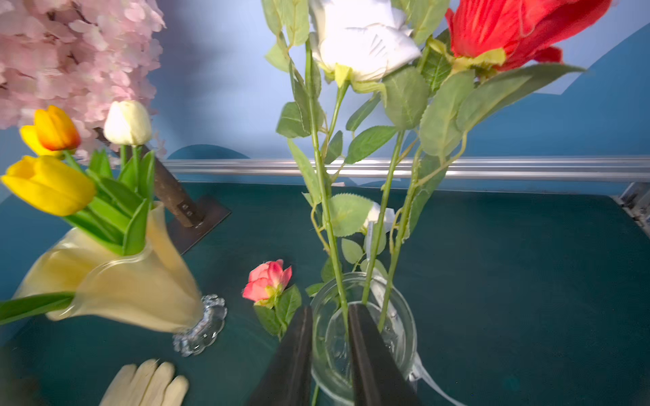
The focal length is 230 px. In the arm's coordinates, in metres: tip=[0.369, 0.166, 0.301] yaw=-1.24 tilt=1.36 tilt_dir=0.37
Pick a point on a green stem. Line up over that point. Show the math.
Green stem: pixel (407, 203)
Where the gripper would land: (326, 323)
Gap right in the picture ≈ 0.058 m
Gap up in the picture ≈ 0.088 m
Picture right, in the arm's axes = (cos(yaw), sin(yaw)) = (cos(-1.24), sin(-1.24)) = (0.325, -0.946)
Picture up, in the arm's axes = (-sin(yaw), cos(yaw)) = (0.946, 0.325)
Move = gap right × picture right + gap up × picture up = 0.058 × (0.325, -0.946) + 0.088 × (0.946, 0.325) = (0.102, -0.026) m
Goal = tip + move = (0.369, 0.166) + (0.102, -0.026) = (0.471, 0.140) m
Distance to move = √(0.102² + (-0.026)²) = 0.105 m
Lined up already (within 0.02 m)? 0.105 ≥ 0.02, so no
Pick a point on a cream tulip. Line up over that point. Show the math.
Cream tulip: pixel (127, 126)
Where the gripper would land: (326, 323)
Gap right in the picture ≈ -0.208 m
Gap up in the picture ≈ 0.187 m
Picture right, in the arm's axes = (cos(yaw), sin(yaw)) = (cos(-1.24), sin(-1.24)) = (0.325, -0.946)
Picture up, in the arm's axes = (-sin(yaw), cos(yaw)) = (0.946, 0.325)
Move = gap right × picture right + gap up × picture up = -0.208 × (0.325, -0.946) + 0.187 × (0.946, 0.325) = (0.109, 0.258) m
Goal = tip + move = (0.369, 0.166) + (0.109, 0.258) = (0.478, 0.424) m
Distance to move = √(0.109² + 0.258²) = 0.280 m
Lined up already (within 0.02 m)? 0.280 ≥ 0.02, so no
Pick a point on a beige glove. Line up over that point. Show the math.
Beige glove: pixel (141, 386)
Where the gripper would land: (326, 323)
Gap right in the picture ≈ -0.346 m
Gap up in the picture ≈ 0.055 m (measured parallel to the ground, though from here the point appears below the landing spot)
Picture right, in the arm's axes = (cos(yaw), sin(yaw)) = (cos(-1.24), sin(-1.24)) = (0.325, -0.946)
Picture up, in the arm's axes = (-sin(yaw), cos(yaw)) = (0.946, 0.325)
Move = gap right × picture right + gap up × picture up = -0.346 × (0.325, -0.946) + 0.055 × (0.946, 0.325) = (-0.060, 0.345) m
Goal = tip + move = (0.369, 0.166) + (-0.060, 0.345) = (0.309, 0.511) m
Distance to move = √((-0.060)² + 0.345²) = 0.350 m
Lined up already (within 0.02 m)? 0.350 ≥ 0.02, so no
